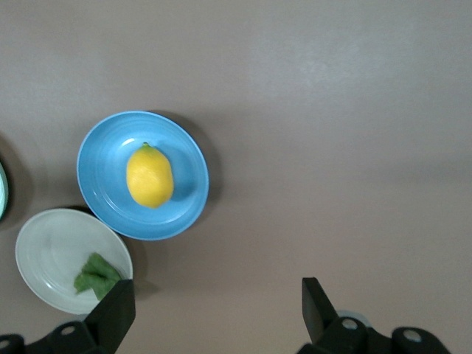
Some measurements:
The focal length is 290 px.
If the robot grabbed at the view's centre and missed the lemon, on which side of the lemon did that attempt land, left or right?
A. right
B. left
A.
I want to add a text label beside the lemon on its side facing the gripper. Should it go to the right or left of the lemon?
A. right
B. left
A.
